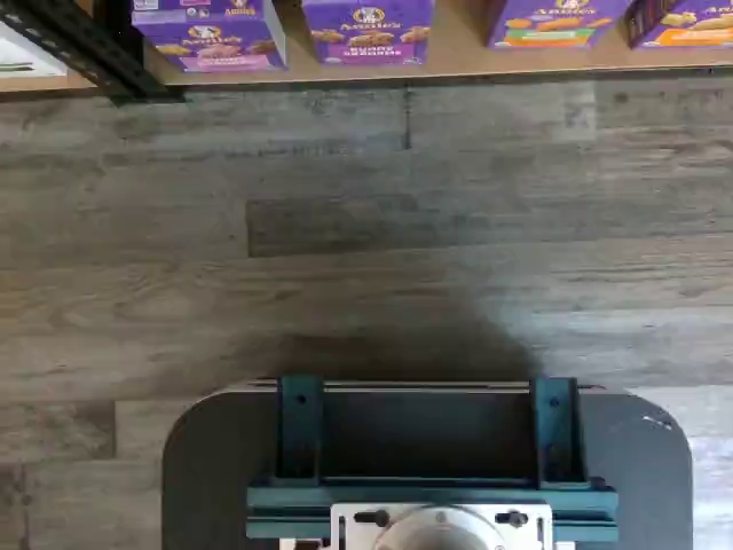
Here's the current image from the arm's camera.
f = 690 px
Input: what is distance between pixel (509, 441) and the tan shelf board at (458, 62)
Roughly is fine.
Output: roughly 0.52 m
Input: distance from camera to the tan shelf board at (458, 62)? Roughly is fine.
Output: roughly 0.92 m
Input: How far away from the viewer does pixel (586, 366) sit? Roughly is fine.
Output: roughly 0.97 m
Input: Please tell me the depth of pixel (475, 101) as seen from the camera. Roughly is fine.
Output: roughly 0.99 m
Input: How far away does pixel (357, 480) sit from the point where this was shot? Roughly is fine.
Output: roughly 0.59 m
Input: Please tell me the depth of pixel (487, 50) as seen from the camera. Roughly is fine.
Output: roughly 0.92 m
Input: Depth reading at pixel (509, 441)? Roughly is fine.
Output: roughly 0.66 m
Input: Does pixel (345, 377) lie farther from the camera than pixel (491, 425)?
Output: yes
